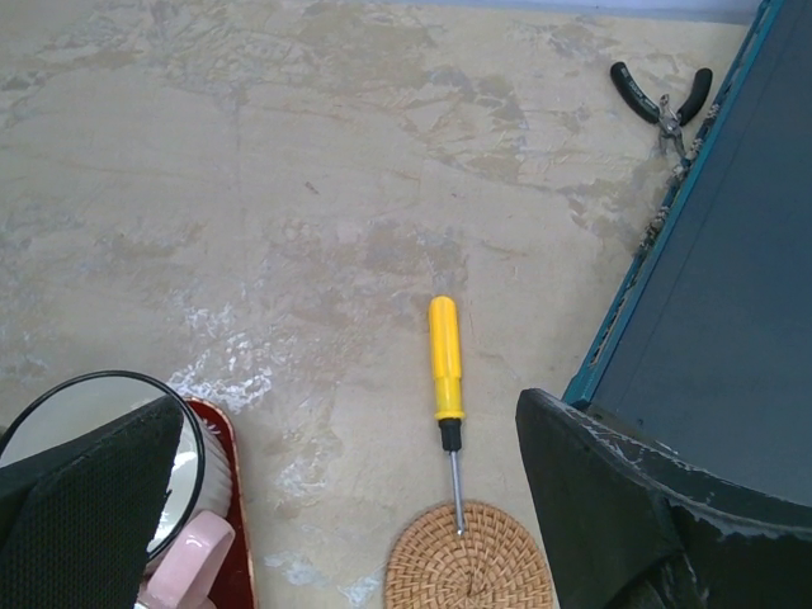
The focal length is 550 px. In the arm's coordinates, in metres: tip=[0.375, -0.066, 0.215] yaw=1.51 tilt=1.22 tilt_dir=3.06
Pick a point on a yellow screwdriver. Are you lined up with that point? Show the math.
Yellow screwdriver: at (442, 307)
Spot straight below the gripper: (346, 473)
Offset right in the picture ≈ 0.060 m
Offset up in the picture ≈ 0.104 m
Picture right, in the arm's axes = (cos(yaw), sin(yaw)) = (cos(1.51), sin(1.51)) = (0.061, 0.998)
Picture up, in the arm's axes = (-sin(yaw), cos(yaw)) = (-0.998, 0.061)
Move = offset right * picture right + offset up * picture up = 0.060 * (0.061, 0.998) + 0.104 * (-0.998, 0.061) = (-0.100, 0.066) m
New position = tip + move = (0.375, -0.066) + (-0.100, 0.066) = (0.275, 0.000) m
Distance to move = sqrt((-0.100)^2 + 0.066^2) = 0.120 m
Lined up (within 0.02 m)? 0.120 >= 0.02, so no
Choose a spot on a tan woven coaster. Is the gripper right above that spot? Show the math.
Tan woven coaster: at (478, 570)
Spot straight below the gripper: (346, 473)
Offset right in the picture ≈ 0.078 m
Offset up in the picture ≈ -0.053 m
Picture right, in the arm's axes = (cos(yaw), sin(yaw)) = (cos(1.51), sin(1.51)) = (0.061, 0.998)
Picture up, in the arm's axes = (-sin(yaw), cos(yaw)) = (-0.998, 0.061)
Move = offset right * picture right + offset up * picture up = 0.078 * (0.061, 0.998) + (-0.053) * (-0.998, 0.061) = (0.058, 0.075) m
New position = tip + move = (0.375, -0.066) + (0.058, 0.075) = (0.433, 0.009) m
Distance to move = sqrt(0.058^2 + 0.075^2) = 0.095 m
Lined up (within 0.02 m)? 0.095 >= 0.02, so no
